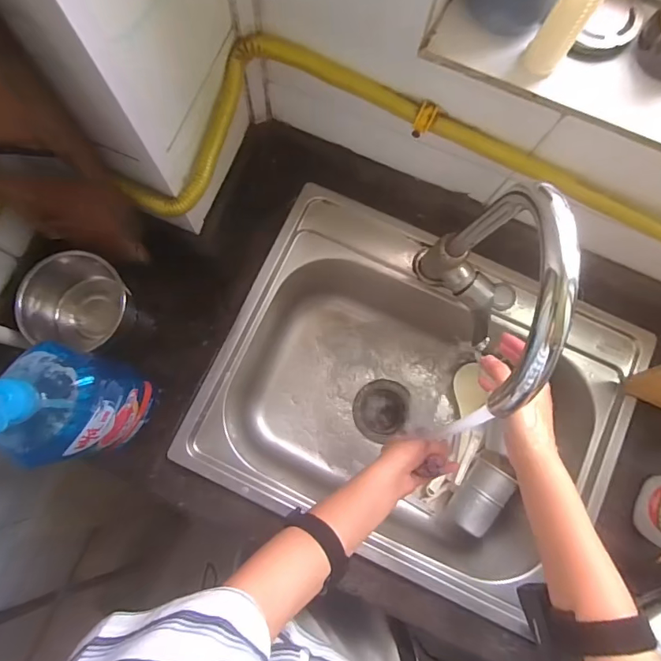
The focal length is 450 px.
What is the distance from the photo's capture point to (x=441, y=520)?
751 millimetres

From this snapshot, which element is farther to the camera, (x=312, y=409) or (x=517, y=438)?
(x=312, y=409)

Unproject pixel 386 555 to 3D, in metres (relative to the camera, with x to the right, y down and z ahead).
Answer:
(0.070, 0.292, 0.580)

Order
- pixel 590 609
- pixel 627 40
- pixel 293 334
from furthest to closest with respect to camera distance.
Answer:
pixel 293 334, pixel 627 40, pixel 590 609

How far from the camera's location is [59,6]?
0.827 ft

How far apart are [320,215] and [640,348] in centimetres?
48.9

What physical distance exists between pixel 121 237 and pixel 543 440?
532 millimetres

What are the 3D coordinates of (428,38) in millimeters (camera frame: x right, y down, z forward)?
(89, -269, 424)

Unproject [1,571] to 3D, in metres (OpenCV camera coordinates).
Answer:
(-0.667, 0.488, 0.857)

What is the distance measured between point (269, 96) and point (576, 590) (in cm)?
62.1

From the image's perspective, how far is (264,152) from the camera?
2.169ft

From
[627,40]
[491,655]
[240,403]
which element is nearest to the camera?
[627,40]

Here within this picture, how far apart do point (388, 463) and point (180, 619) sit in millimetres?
273

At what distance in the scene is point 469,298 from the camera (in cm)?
59.4

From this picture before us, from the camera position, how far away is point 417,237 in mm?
662

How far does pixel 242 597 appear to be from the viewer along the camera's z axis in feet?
1.092

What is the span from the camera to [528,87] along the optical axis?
1.421ft

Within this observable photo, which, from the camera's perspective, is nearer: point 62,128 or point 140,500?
point 62,128

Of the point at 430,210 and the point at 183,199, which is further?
the point at 430,210

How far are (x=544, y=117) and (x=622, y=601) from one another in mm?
446

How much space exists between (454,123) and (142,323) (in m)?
0.474

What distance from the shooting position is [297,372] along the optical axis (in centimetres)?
79.4

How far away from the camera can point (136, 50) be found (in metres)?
0.339
